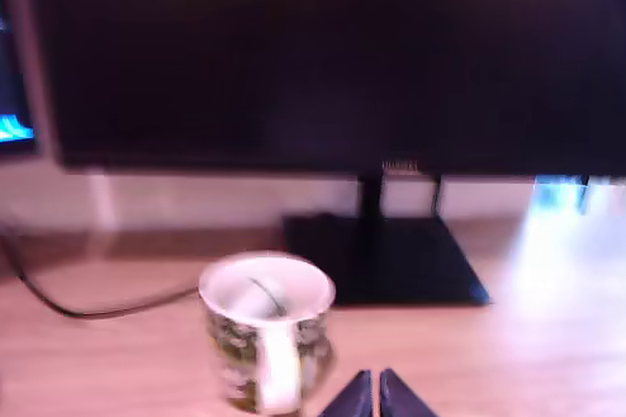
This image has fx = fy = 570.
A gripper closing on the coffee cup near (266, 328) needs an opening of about 2.8 inches.
